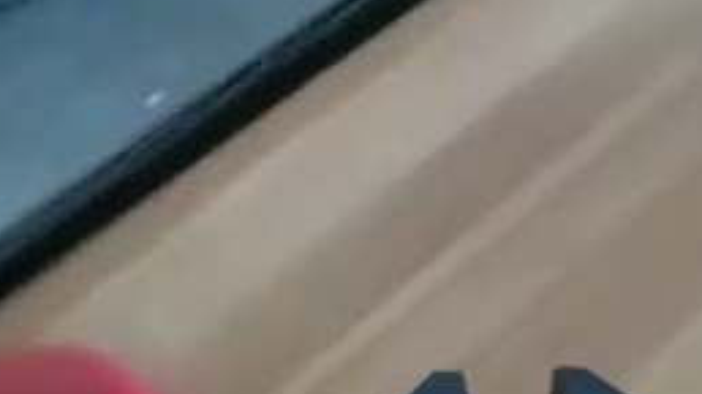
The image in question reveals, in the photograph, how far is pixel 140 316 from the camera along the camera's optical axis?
37.8 centimetres

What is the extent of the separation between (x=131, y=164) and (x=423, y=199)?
14.8 cm

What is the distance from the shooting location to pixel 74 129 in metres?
2.36

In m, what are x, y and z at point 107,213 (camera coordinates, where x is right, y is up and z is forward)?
(-0.116, -0.009, 0.429)

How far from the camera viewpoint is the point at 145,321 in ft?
1.23

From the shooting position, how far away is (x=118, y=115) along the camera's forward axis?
2.34 metres

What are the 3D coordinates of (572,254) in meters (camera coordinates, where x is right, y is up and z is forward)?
(0.084, -0.022, 0.329)

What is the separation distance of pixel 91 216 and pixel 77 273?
1.18 inches

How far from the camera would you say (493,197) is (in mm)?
364

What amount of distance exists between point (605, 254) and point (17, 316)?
0.853 feet

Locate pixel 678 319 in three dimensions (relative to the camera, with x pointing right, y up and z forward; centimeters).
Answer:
(11.2, -4.2, 29.4)

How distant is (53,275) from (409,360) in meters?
0.19

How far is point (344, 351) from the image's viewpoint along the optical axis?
0.33 metres

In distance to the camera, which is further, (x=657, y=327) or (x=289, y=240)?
(x=289, y=240)

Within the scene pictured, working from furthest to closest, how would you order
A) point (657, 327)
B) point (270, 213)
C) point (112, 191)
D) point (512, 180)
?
1. point (112, 191)
2. point (270, 213)
3. point (512, 180)
4. point (657, 327)

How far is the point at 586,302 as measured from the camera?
311 millimetres

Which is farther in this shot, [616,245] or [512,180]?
[512,180]

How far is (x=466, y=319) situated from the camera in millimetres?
322

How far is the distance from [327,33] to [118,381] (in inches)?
8.83

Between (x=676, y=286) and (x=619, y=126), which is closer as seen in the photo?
(x=676, y=286)

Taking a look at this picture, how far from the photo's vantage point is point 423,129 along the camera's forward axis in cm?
41.2

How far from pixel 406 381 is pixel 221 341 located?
0.08 metres

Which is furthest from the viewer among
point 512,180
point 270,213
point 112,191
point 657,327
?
point 112,191
